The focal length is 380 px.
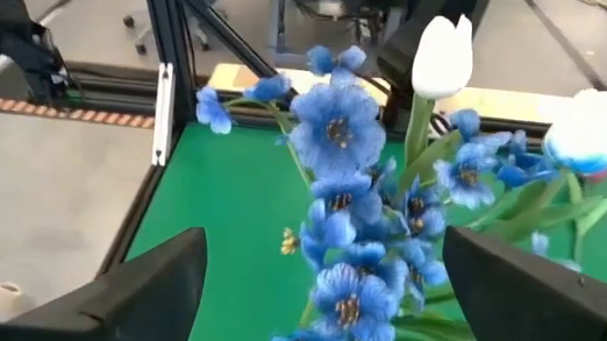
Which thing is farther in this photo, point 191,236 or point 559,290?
point 191,236

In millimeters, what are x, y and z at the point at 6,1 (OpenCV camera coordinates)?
(-415, -236, 505)

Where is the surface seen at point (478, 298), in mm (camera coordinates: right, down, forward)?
(42, 31, 90)

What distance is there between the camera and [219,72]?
2.335ft

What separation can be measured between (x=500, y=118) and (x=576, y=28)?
278.2 centimetres

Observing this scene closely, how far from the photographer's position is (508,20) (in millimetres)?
2834

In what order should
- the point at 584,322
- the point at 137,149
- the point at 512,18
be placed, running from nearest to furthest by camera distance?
the point at 584,322 → the point at 137,149 → the point at 512,18

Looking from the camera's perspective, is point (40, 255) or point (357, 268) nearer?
point (357, 268)

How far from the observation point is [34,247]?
132.1 cm

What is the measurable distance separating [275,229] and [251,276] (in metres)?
0.072

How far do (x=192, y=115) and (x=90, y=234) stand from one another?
3.413 feet

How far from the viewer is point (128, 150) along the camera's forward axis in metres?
1.678

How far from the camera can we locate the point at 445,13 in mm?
478

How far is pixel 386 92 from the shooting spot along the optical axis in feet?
1.938

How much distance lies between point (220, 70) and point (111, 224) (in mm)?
998

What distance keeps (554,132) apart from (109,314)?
0.767 ft

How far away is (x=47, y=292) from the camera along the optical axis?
1.216 metres

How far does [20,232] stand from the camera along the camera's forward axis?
53.53 inches

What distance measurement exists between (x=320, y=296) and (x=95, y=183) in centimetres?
165.7

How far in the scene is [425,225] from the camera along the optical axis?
0.192 m

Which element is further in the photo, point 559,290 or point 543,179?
point 543,179

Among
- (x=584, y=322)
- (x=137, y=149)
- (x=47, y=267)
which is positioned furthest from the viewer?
(x=137, y=149)

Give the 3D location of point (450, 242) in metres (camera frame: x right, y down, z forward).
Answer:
(0.040, 0.020, 0.104)
